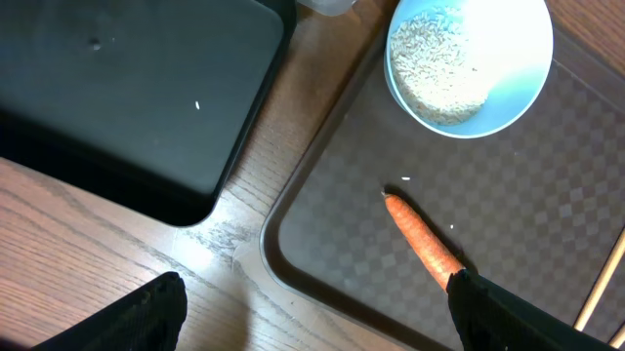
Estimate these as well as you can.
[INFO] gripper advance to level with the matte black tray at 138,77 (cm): 18.5
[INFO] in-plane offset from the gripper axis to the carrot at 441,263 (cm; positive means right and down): (10.7, 11.1)
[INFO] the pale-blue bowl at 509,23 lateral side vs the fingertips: right
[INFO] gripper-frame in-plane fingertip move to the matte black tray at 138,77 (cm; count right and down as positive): (-13.9, -3.3)
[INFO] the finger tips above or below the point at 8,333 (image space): above
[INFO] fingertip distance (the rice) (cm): 21.1
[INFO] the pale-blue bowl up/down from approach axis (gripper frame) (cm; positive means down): -7.2
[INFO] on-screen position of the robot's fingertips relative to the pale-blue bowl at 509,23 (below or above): below
